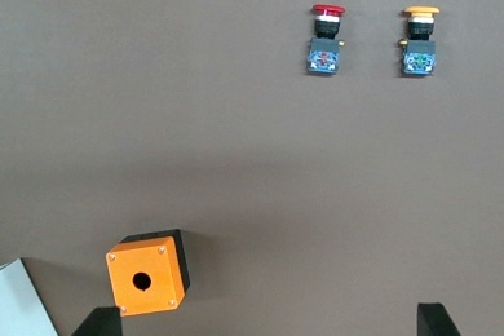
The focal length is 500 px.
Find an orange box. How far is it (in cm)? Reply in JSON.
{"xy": [146, 265], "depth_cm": 57.0}
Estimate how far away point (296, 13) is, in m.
0.593
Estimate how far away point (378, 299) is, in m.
0.633
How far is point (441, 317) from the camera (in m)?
0.137
